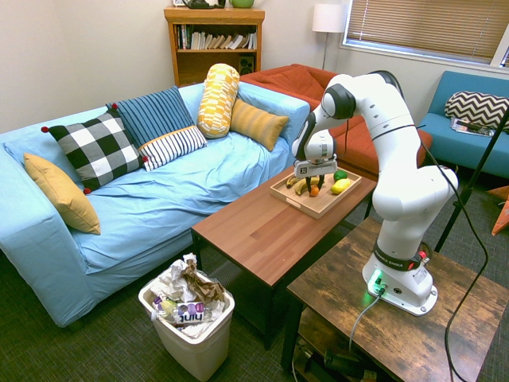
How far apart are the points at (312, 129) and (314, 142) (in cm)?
12.7
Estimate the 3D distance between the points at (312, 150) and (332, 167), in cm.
23.7
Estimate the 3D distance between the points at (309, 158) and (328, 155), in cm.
7.8
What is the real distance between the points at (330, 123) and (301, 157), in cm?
20.8
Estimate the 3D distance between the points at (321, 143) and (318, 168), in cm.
20.0
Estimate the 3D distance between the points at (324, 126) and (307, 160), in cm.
19.9
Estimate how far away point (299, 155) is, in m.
1.275
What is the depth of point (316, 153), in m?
1.275
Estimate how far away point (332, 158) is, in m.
1.419
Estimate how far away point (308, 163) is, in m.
1.429
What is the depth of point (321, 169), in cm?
145.8
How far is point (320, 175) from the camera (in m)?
1.481
